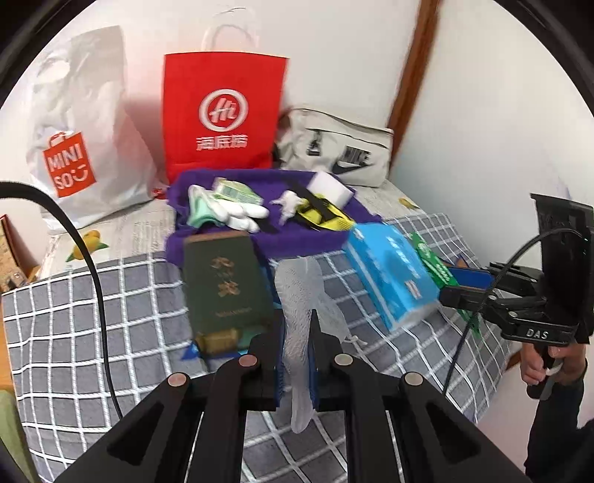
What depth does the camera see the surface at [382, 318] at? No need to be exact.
approx. 28 cm
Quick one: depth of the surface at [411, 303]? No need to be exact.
approx. 24 cm
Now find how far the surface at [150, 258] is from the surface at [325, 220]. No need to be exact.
approx. 27 cm
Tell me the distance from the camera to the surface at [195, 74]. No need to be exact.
approx. 26 cm
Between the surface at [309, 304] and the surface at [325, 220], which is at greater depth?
the surface at [325, 220]
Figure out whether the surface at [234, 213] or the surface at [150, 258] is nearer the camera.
the surface at [150, 258]
